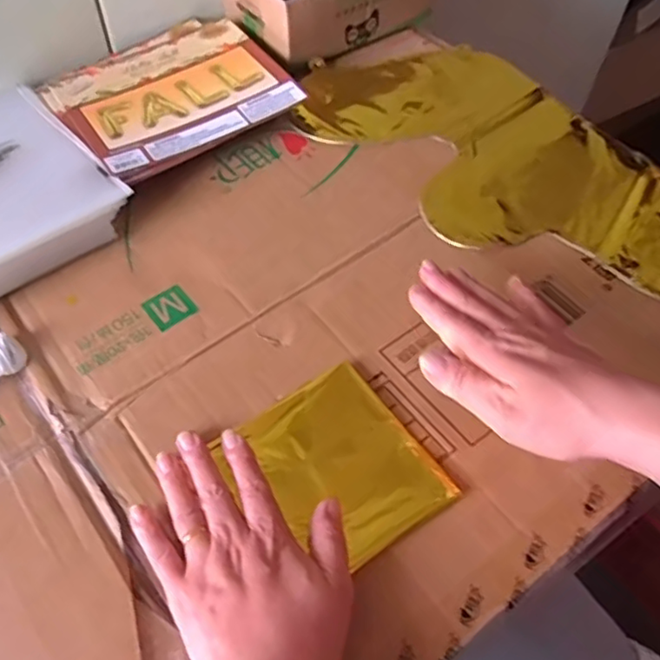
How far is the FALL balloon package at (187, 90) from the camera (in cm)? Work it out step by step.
Edges: (73, 140), (268, 54)
Physical span ≈ 19.9 cm
Span in the image = √((268 − 73)² + (140 − 54)²) = 213 px
Focal length ≈ 620 px
Depth = focal length × physical span / span in the image = 620 × 19.9 / 213 = 57.9 cm
